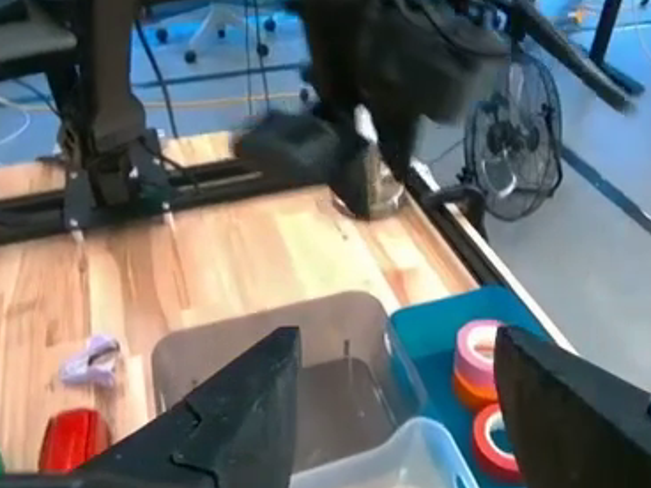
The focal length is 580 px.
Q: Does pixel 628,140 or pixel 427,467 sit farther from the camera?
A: pixel 628,140
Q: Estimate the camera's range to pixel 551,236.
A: around 2.04 metres
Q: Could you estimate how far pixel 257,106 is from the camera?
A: around 2.71 metres
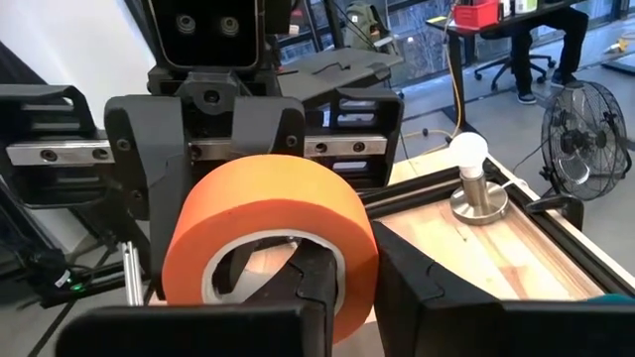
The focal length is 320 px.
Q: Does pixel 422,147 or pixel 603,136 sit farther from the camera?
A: pixel 422,147
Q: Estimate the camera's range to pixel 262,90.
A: around 0.16 metres
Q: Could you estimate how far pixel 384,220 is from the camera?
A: around 0.64 metres
